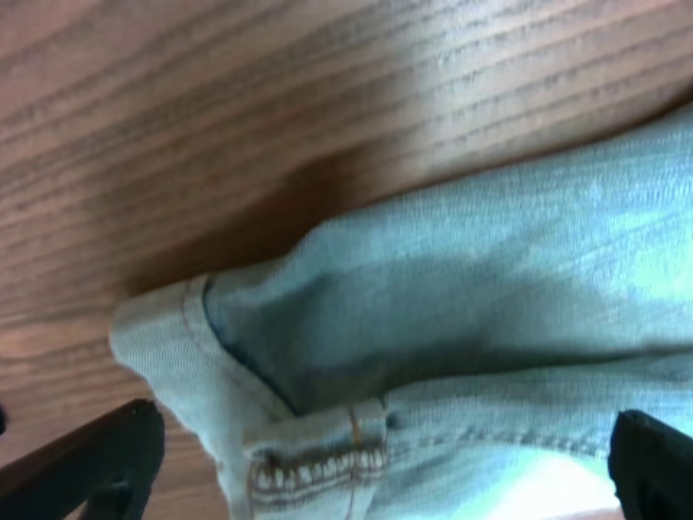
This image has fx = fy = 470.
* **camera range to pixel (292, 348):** 151 millimetres
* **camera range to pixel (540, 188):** 131 millimetres
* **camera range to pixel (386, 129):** 134 millimetres
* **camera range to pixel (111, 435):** 82 millimetres
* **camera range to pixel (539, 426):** 142 millimetres
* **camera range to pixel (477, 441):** 143 millimetres
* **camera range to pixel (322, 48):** 127 millimetres
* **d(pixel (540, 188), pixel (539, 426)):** 74 millimetres
